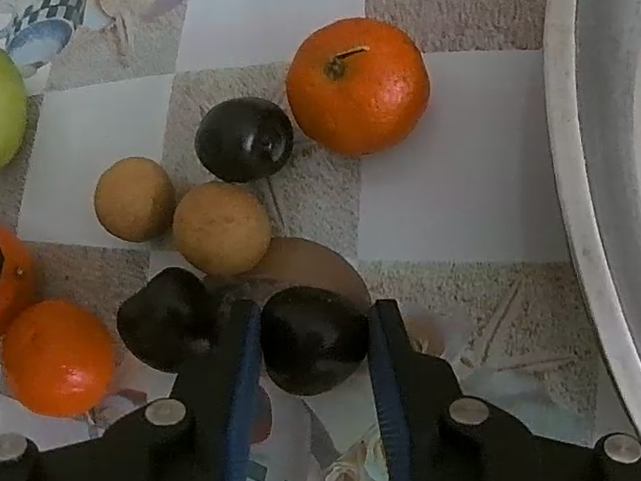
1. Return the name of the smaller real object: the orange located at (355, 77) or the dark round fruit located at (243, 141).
the dark round fruit
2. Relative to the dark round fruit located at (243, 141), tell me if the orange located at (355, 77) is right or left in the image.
right
